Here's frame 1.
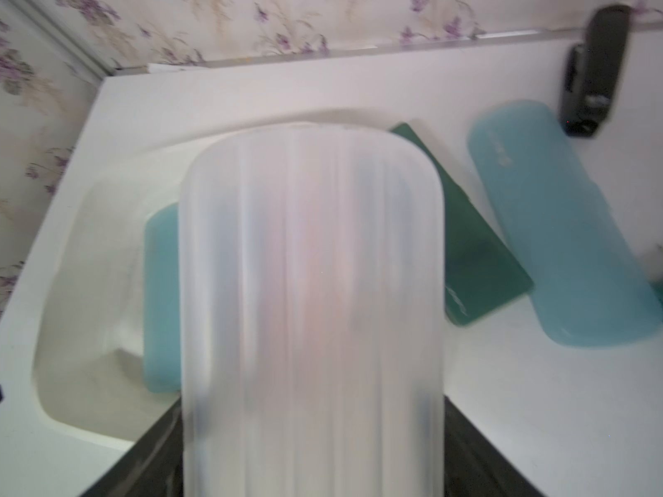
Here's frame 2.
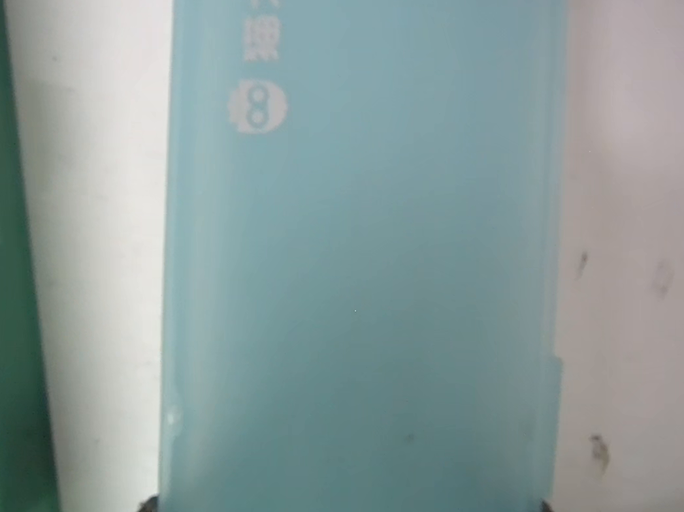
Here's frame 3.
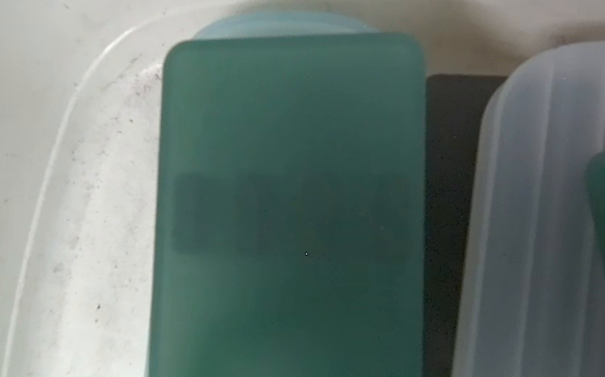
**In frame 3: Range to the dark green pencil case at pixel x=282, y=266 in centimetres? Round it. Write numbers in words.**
twelve centimetres

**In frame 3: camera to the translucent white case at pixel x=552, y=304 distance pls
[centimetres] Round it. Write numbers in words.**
thirteen centimetres

